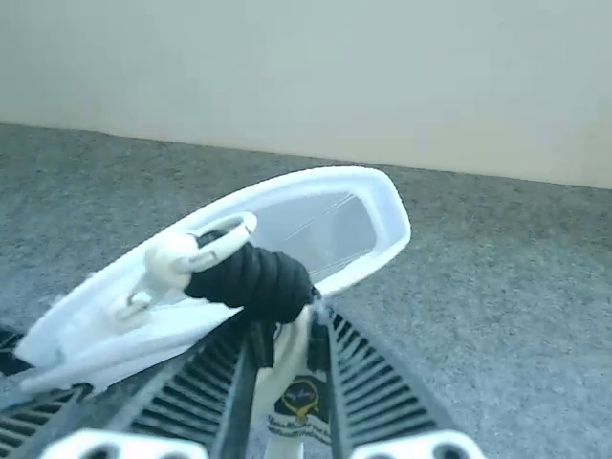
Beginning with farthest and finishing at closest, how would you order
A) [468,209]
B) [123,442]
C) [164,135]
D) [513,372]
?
[164,135]
[468,209]
[513,372]
[123,442]

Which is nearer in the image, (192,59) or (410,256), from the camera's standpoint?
(410,256)

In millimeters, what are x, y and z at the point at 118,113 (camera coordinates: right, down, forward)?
(-238, -139, 516)

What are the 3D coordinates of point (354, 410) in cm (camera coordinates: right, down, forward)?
(0.7, 3.6, 8.7)

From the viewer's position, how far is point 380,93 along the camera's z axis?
0.45 m

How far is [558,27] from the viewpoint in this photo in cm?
39.0

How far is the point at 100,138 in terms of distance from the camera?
53.2 cm

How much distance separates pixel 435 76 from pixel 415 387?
0.40 metres

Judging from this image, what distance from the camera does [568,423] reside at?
0.887 ft

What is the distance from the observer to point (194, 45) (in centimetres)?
45.3

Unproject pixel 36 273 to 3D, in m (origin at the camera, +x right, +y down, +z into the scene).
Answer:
(-0.231, 0.036, 0.356)

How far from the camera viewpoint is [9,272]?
356mm

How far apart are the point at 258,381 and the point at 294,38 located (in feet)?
1.28

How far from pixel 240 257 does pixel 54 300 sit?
0.30 meters

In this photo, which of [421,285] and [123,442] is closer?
[123,442]

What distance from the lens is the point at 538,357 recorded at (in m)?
0.31

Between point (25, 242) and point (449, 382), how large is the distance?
1.222 ft

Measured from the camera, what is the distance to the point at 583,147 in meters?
0.46

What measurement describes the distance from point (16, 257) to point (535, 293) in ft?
1.44

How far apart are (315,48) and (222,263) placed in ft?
1.27

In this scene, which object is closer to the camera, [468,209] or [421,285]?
[421,285]

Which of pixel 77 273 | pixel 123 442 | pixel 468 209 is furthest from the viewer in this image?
pixel 468 209

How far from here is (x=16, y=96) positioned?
1.718 ft
